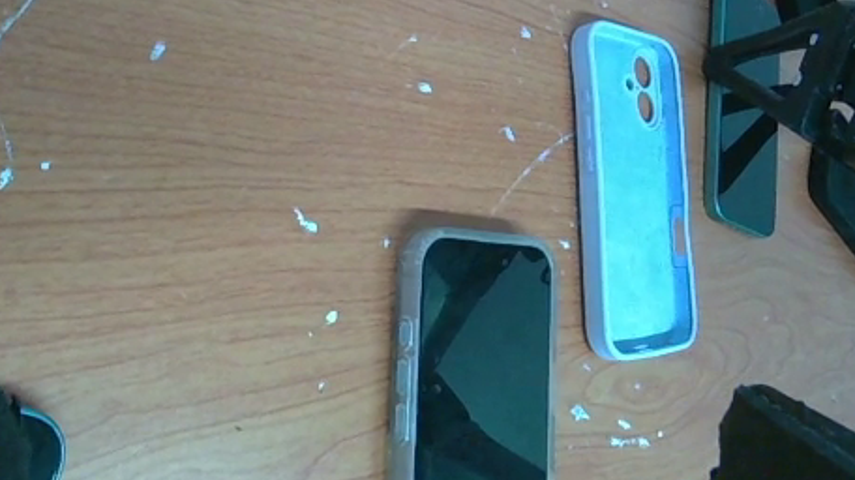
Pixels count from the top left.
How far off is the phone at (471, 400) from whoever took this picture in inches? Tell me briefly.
I'd say 10.1 in.
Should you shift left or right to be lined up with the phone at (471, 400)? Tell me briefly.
Right, no doubt.
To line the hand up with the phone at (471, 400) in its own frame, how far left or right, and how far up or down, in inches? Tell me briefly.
Move 1.4 in to the right and 4.4 in down.
